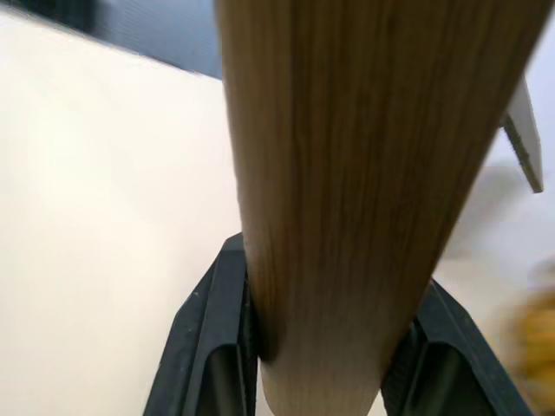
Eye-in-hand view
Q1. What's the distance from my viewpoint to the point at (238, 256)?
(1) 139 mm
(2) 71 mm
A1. (2) 71 mm

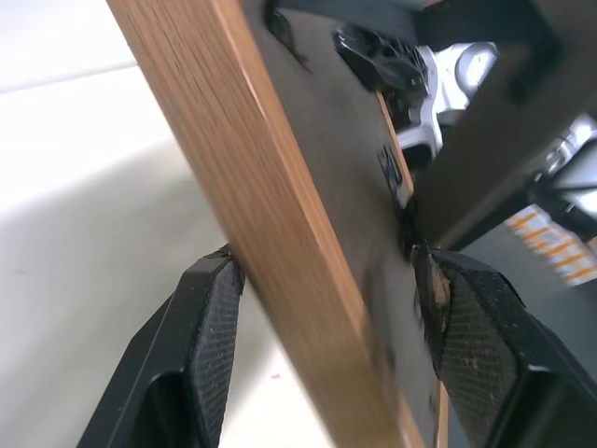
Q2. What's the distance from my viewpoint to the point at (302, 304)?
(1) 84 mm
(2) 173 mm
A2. (1) 84 mm

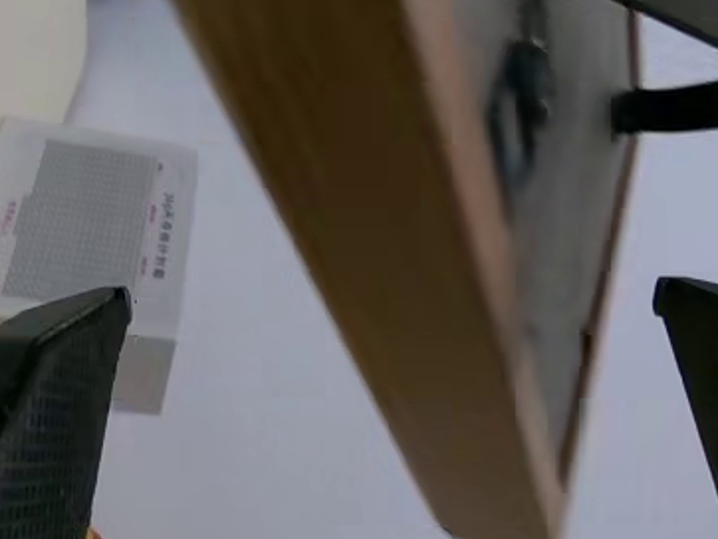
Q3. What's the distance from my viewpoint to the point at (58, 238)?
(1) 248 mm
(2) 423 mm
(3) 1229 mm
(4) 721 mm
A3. (2) 423 mm

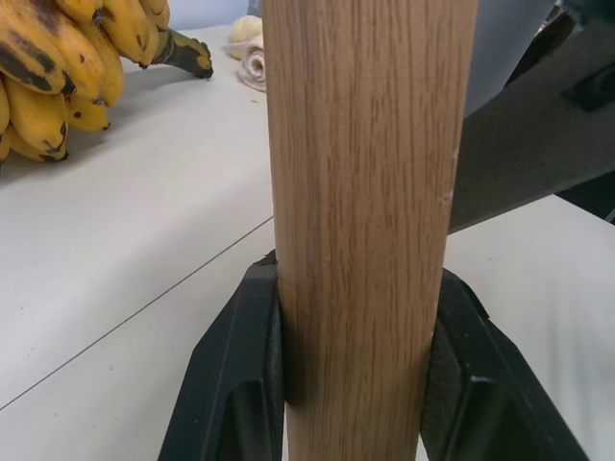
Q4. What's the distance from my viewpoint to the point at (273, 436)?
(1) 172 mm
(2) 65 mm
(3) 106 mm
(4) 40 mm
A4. (2) 65 mm

